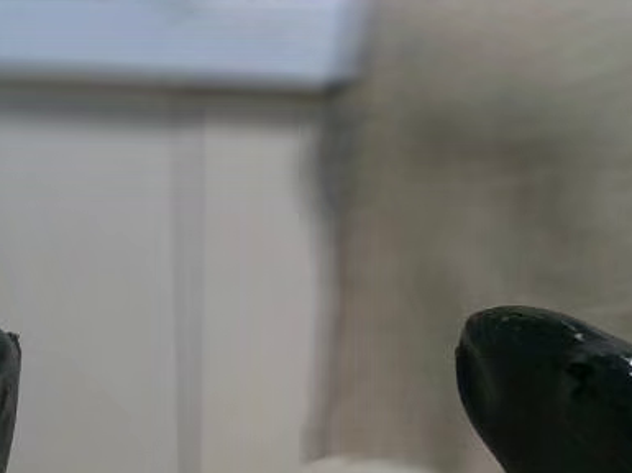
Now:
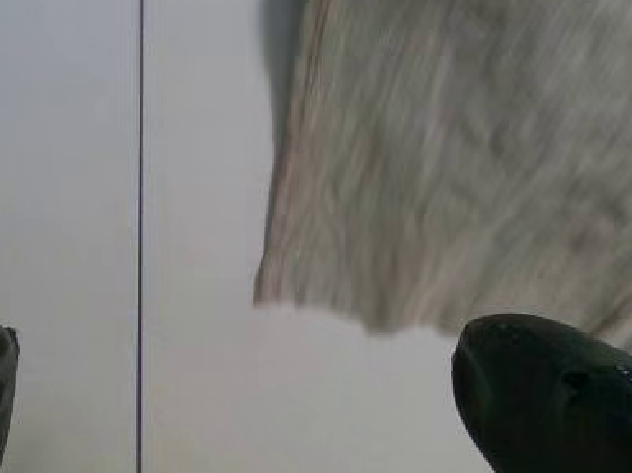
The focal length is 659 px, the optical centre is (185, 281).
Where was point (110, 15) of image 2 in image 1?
[154, 181]
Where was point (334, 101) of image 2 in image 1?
[371, 248]
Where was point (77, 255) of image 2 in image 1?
[123, 414]
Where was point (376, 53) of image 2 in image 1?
[409, 201]
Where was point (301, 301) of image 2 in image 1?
[354, 456]
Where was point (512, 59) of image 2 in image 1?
[545, 199]
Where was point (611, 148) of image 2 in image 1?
out of view
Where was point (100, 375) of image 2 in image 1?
out of view
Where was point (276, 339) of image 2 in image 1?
out of view
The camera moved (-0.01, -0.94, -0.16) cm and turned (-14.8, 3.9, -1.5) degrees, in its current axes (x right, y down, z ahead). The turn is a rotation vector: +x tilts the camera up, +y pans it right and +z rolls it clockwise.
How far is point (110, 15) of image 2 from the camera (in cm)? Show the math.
Same point in image 1: (154, 181)
Lens distortion: small
Without the rotation = (154, 181) rotated by (14.8, -3.9, 1.5) degrees = (110, -7)
Shift in y = -7 − 15 = -22 px
Pixels from centre = -7 − 281 = -288 px
Depth = (focal length × move down − pixels from centre × move ahead) / shift = (659 × (-0.94) − (-288) × (-0.16)) / (-22) = (-619.46 − 46.08) / (-22) = -665.54 / (-22) = 30.3 cm
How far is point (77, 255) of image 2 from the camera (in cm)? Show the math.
Same point in image 1: (123, 414)
Lens distortion: small
Without the rotation = (123, 414) rotated by (14.8, -3.9, 1.5) degrees = (77, 240)
Shift in y = 240 − 255 = -15 px
Pixels from centre = 240 − 281 = -41 px
Depth = (focal length × move down − pixels from centre × move ahead) / shift = (659 × (-0.94) − (-41) × (-0.16)) / (-15) = (-619.46 − 6.56) / (-15) = -626.02 / (-15) = 41.7 cm
